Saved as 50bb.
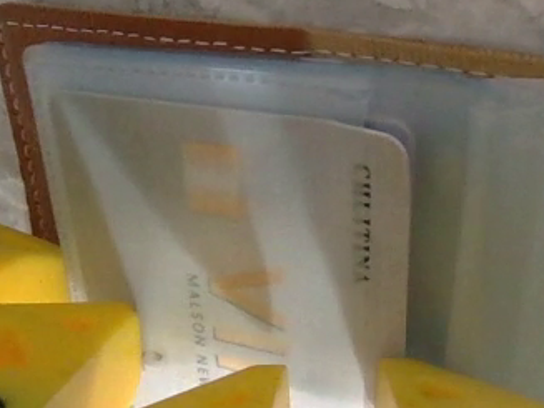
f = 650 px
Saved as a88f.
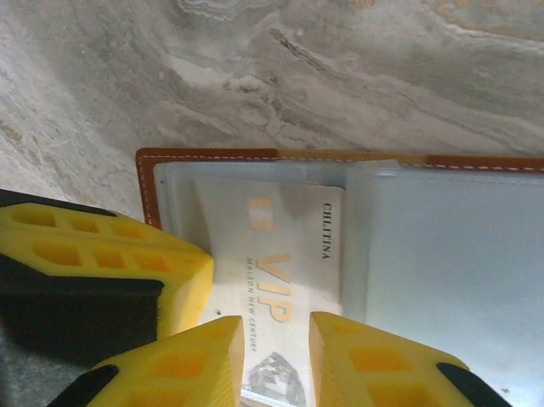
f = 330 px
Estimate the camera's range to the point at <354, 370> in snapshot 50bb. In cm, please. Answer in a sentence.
The camera sees the point at <354, 370> in snapshot 50bb at a depth of 9.6cm.
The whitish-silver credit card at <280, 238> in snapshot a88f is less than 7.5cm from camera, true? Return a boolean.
False
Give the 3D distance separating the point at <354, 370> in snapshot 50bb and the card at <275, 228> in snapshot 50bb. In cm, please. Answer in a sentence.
The distance from the point at <354, 370> in snapshot 50bb to the card at <275, 228> in snapshot 50bb is 2.4cm.
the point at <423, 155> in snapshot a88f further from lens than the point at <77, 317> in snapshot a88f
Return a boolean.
True
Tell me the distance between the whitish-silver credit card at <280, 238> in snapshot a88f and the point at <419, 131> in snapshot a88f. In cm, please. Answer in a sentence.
distance from the whitish-silver credit card at <280, 238> in snapshot a88f to the point at <419, 131> in snapshot a88f is roughly 5.2cm
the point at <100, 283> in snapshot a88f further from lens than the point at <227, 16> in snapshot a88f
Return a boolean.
False
